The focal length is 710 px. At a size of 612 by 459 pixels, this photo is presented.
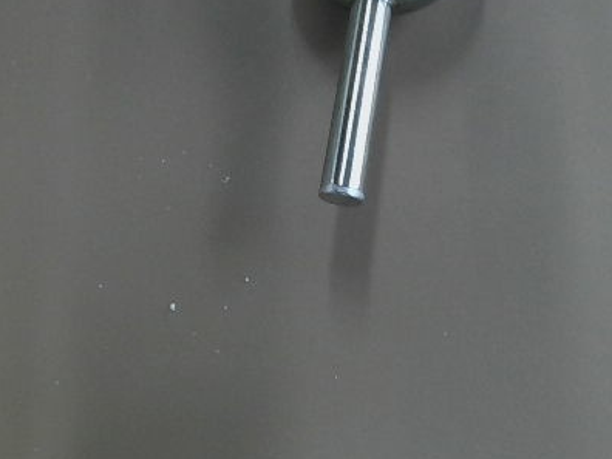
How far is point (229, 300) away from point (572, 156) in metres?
0.177

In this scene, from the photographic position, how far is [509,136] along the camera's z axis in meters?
0.341

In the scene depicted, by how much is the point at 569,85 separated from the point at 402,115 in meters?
0.082

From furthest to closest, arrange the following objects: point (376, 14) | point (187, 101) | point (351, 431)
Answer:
1. point (187, 101)
2. point (351, 431)
3. point (376, 14)

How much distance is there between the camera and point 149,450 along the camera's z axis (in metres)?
0.336

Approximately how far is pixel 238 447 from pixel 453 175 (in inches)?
6.33

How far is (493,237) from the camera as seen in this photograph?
0.336 meters

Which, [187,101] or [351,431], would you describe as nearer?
[351,431]

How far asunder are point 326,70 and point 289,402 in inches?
6.30

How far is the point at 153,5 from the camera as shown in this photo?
1.181 ft

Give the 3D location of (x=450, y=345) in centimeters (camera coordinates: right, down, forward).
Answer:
(6.7, 5.3, 33.2)

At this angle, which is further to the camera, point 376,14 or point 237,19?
point 237,19

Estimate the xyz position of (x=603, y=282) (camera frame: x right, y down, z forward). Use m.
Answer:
(0.138, 0.024, 0.331)

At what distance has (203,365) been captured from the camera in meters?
0.339

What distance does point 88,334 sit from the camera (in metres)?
0.344

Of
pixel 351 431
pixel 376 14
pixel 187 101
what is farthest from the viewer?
pixel 187 101

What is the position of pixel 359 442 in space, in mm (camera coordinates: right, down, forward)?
(24, 96, 331)

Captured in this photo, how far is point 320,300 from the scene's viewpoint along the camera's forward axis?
0.339 metres

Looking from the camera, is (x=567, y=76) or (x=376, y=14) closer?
(x=376, y=14)

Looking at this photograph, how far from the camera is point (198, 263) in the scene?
344 mm

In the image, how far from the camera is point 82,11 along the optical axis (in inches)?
14.26

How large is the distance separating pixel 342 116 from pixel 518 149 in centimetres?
9.9

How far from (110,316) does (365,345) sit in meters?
0.121
